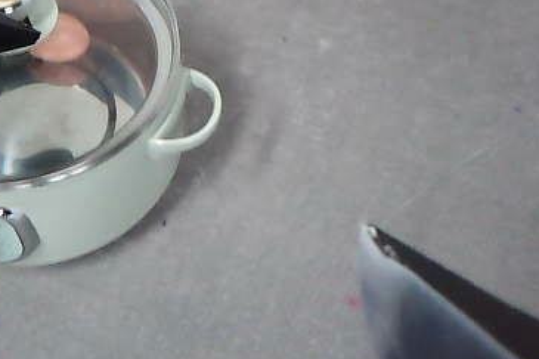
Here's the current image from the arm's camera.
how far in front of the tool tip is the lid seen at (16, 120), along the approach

40.5 centimeters in the pointing direction.

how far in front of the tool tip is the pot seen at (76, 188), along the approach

26.4 centimeters in the pointing direction.

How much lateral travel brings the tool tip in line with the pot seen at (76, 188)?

My estimate is 6.5 centimeters left.

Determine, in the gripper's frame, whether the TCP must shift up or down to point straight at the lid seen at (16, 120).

Move down.

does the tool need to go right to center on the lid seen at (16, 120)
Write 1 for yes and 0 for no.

0

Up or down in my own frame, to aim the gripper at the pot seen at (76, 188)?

Go down.

